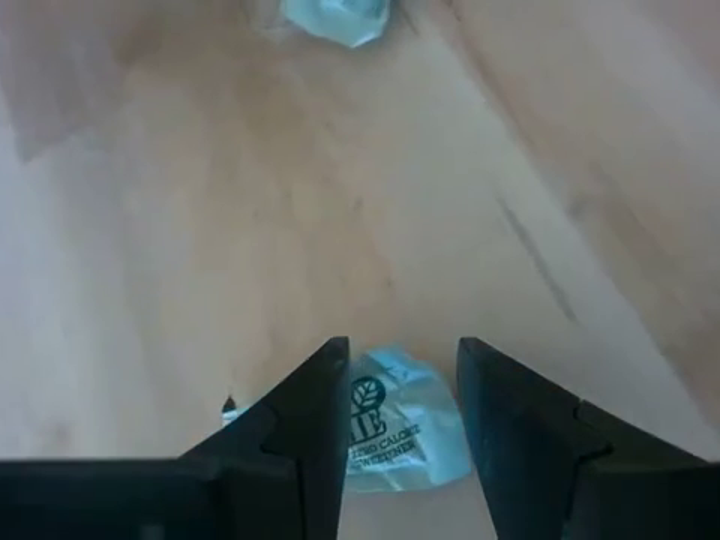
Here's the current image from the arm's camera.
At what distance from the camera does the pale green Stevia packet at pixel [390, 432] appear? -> 10.5 cm.
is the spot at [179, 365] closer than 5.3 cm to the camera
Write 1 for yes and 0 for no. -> 0
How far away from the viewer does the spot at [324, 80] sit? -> 13.8 cm.
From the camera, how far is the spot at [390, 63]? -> 13.4 cm.
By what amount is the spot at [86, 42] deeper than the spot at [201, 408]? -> 4.3 cm.
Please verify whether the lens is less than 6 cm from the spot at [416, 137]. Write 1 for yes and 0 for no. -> 0
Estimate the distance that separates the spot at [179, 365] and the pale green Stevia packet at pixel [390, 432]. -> 5.8 cm.
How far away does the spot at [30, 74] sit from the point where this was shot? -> 16.6 cm.
